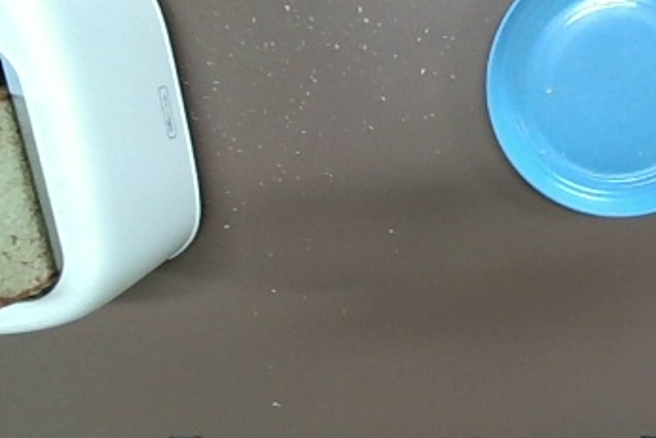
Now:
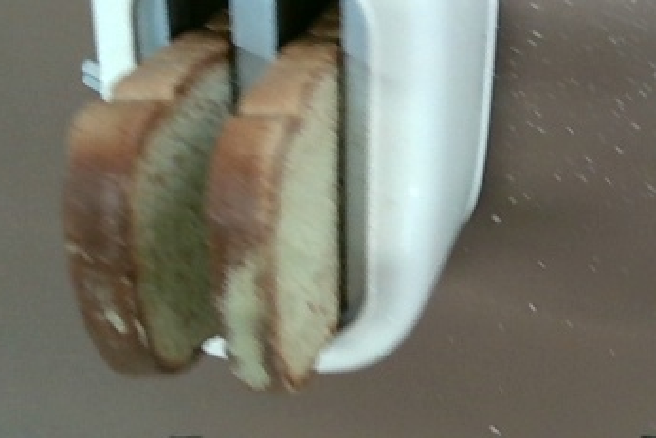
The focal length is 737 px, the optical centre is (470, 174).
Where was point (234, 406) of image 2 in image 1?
out of view
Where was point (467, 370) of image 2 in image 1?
[241, 358]
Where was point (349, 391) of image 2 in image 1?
[155, 402]
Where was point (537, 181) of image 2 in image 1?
[248, 189]
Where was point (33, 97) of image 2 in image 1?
out of view
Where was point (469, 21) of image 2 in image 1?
[122, 70]
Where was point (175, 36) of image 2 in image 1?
out of view
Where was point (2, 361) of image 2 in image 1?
out of view
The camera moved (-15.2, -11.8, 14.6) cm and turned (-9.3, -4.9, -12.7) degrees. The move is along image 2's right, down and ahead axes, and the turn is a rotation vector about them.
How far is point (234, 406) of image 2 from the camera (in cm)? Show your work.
Same point in image 1: out of view, so can't triangulate
Estimated depth ≈ 53.2 cm
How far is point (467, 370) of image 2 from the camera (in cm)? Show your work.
Same point in image 1: (241, 358)
Lens distortion: small
Corrected for the turn = (241, 358) rotated by (9.3, 4.9, 12.7) degrees = (292, 188)
Disparity in y = 188 - 370 = -182 px
Pixels from centre = 188 - 174 = 14 px
Depth = (focal length * move down - pixels from centre * move ahead) / disparity = (737 * (-11.8) - 14 * 14.6) / (-182) = (-8696.6 - 204.4) / (-182) = -8901 / (-182) = 48.9 cm
